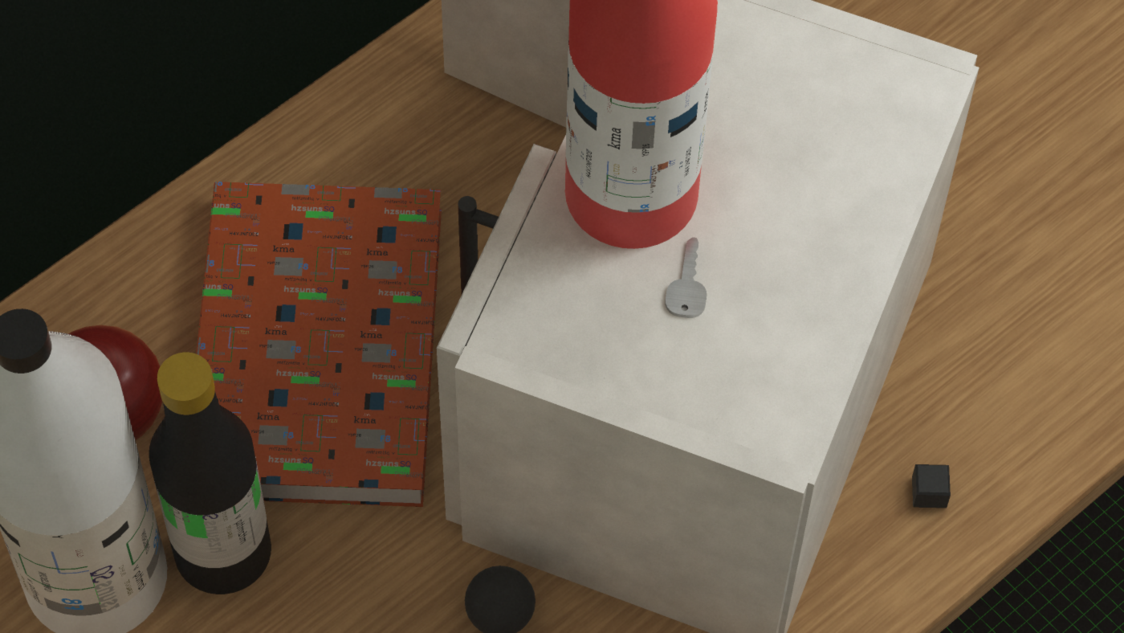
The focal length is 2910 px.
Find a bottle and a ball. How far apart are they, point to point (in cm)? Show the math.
Bottle: pixel (207, 482), depth ≈ 165.4 cm
Ball: pixel (499, 600), depth ≈ 173.9 cm
Difference in the image plane ≈ 18.1 cm
Depth difference = 173.9 − 165.4 = 8.5 cm
Straight-line distance = √(difference in the image plane² + depth difference²) = √(18.1² + 8.5²) = 20.0 cm
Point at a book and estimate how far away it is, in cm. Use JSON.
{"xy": [325, 334], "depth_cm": 184.2}
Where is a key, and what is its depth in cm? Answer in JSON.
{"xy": [687, 287], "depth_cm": 162.3}
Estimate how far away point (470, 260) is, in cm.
174.8
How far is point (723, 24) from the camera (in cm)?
171.2
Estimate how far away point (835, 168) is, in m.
1.666
